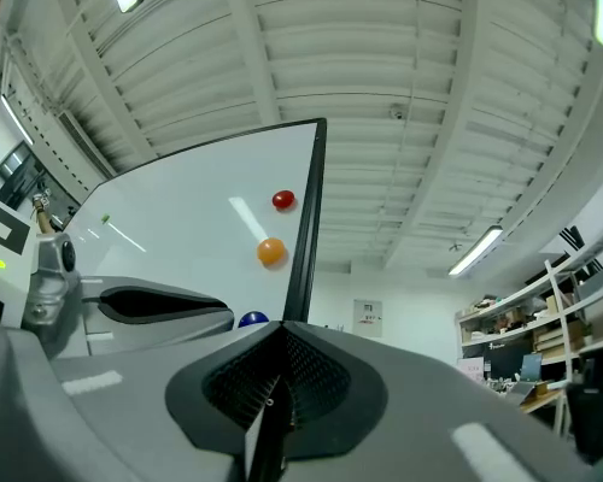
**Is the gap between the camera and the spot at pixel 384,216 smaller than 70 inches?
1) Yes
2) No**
2

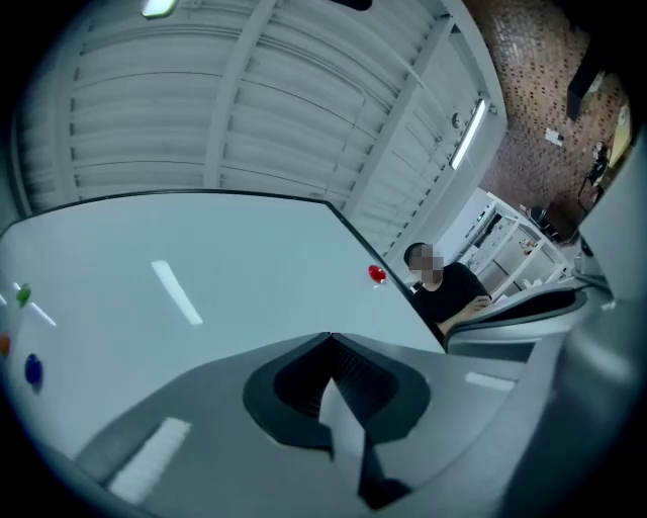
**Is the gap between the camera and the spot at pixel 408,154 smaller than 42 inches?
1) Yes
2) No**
2

